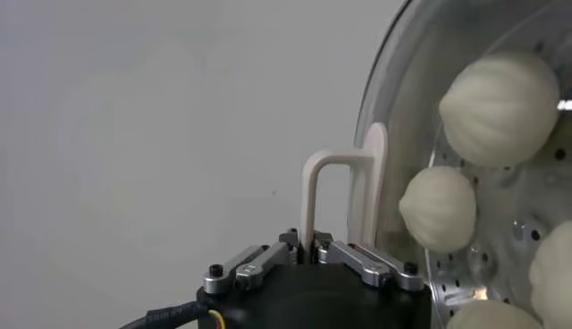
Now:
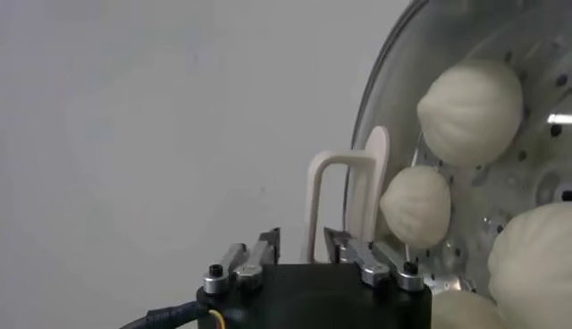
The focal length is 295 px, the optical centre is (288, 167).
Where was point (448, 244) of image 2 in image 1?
[472, 249]
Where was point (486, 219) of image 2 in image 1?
[517, 223]
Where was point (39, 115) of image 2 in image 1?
[49, 122]
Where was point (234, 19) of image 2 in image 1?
[241, 19]
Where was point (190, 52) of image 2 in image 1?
[198, 54]
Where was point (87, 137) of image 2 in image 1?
[96, 142]
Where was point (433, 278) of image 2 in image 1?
[458, 285]
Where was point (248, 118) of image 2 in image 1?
[257, 120]
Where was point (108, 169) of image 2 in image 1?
[117, 174]
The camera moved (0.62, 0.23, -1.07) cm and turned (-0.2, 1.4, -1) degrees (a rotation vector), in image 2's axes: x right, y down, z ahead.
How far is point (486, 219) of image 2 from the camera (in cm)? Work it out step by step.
Match in image 1: (517, 223)
Lens distortion: small
Corrected for the turn = (517, 223) rotated by (0.2, -1.4, 1) degrees = (505, 225)
Parallax in x = 505 - 486 = 19 px
Pixels from centre = 505 - 288 = 217 px
Depth = (focal length * move right - pixels from centre * move ahead) / parallax = (295 * 0.62 - 217 * (-1.07)) / 19 = (182.9 - (-232.19)) / 19 = 415.09 / 19 = 21.8 cm
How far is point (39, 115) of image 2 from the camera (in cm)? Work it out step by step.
Match in image 1: (49, 122)
Lens distortion: small
Corrected for the turn = (49, 122) rotated by (0.2, -1.4, 1) degrees = (38, 116)
Parallax in x = 38 - 39 = -1 px, too small to triangulate
Depth ~ 51.9 cm
